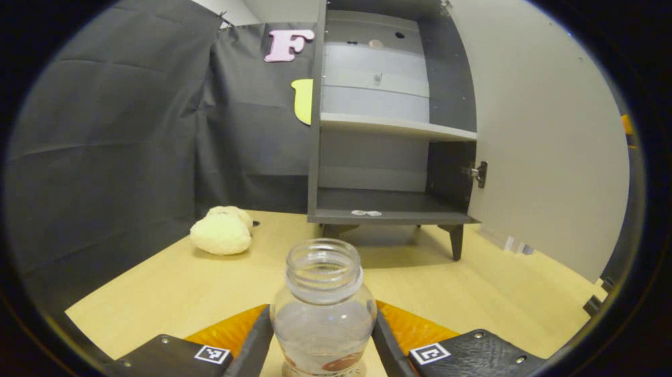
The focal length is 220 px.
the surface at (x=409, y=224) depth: 12.4 centimeters
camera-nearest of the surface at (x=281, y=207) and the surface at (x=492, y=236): The surface at (x=492, y=236)
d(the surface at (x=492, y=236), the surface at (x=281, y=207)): 25.7 centimeters
